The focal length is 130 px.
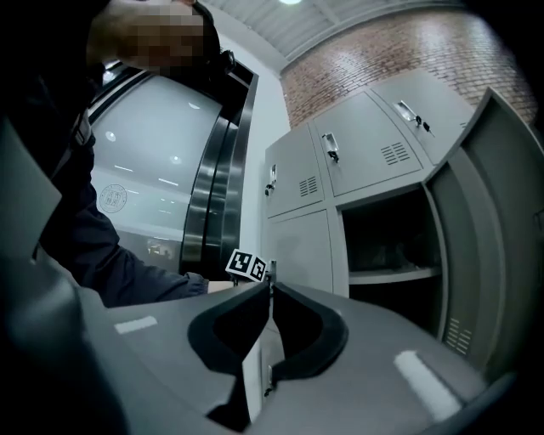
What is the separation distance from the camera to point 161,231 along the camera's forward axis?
1.467 ft

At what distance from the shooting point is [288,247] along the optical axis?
17.43 inches

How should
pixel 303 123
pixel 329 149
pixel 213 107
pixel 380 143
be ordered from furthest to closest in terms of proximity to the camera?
pixel 213 107
pixel 303 123
pixel 329 149
pixel 380 143

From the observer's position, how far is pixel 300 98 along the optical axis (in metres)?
1.315

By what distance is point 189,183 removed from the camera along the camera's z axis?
58.6 cm

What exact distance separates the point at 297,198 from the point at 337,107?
440 millimetres

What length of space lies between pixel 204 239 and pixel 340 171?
2.060 ft

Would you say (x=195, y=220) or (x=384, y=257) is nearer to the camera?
(x=384, y=257)

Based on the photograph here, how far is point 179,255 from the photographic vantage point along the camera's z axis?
47.9 cm

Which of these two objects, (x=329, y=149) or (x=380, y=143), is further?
(x=329, y=149)

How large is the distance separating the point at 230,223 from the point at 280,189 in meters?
0.248

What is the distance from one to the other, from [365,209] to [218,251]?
0.512 meters

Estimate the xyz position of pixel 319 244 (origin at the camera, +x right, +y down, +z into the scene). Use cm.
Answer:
(13.9, 8.5, 36.7)

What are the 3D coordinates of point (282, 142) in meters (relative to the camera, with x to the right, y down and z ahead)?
(0.052, -0.385, 0.616)

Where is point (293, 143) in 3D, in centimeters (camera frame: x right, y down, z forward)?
(9.9, -34.4, 55.5)

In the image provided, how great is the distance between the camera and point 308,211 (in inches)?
16.50

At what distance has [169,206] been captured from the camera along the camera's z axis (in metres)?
0.493

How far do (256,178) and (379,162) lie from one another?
1.775 feet

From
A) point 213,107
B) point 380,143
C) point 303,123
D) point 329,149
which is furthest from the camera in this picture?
point 213,107

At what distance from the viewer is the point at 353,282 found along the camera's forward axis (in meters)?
0.308

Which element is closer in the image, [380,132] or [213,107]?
[380,132]

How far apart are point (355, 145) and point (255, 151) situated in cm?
54.5

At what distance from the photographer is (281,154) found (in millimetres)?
596
